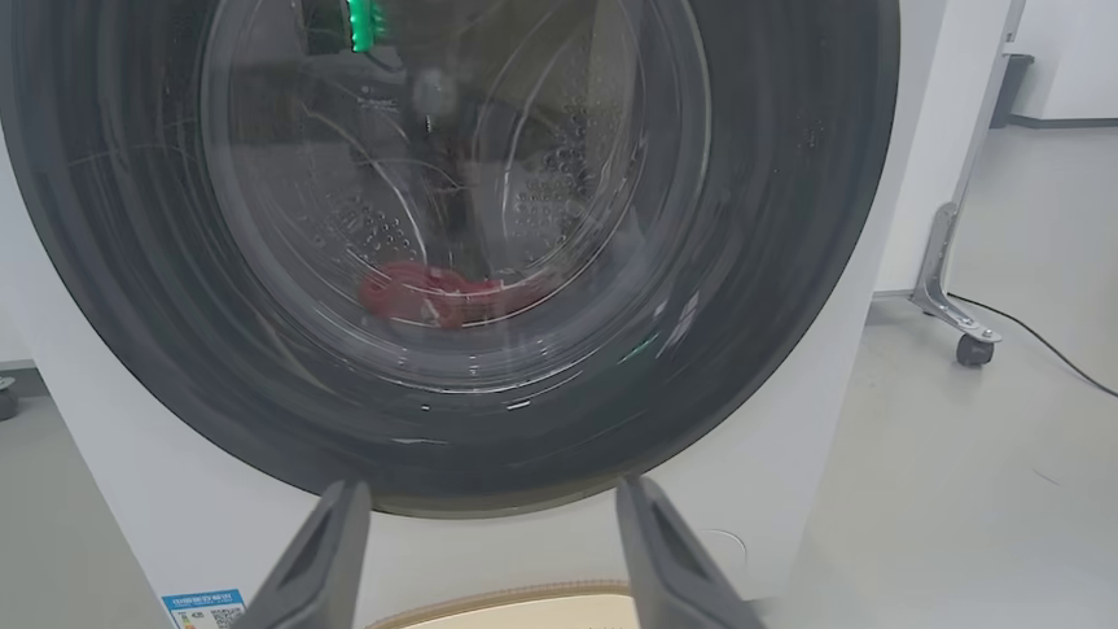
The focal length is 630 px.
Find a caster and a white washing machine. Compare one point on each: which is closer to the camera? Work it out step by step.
Caster: pixel (974, 353), depth ≈ 96.8 cm
White washing machine: pixel (421, 236), depth ≈ 45.0 cm
Comparison: 45.0 < 96.8
Answer: white washing machine
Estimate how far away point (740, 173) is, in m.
0.35
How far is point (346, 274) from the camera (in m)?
0.46
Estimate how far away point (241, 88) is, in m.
0.34
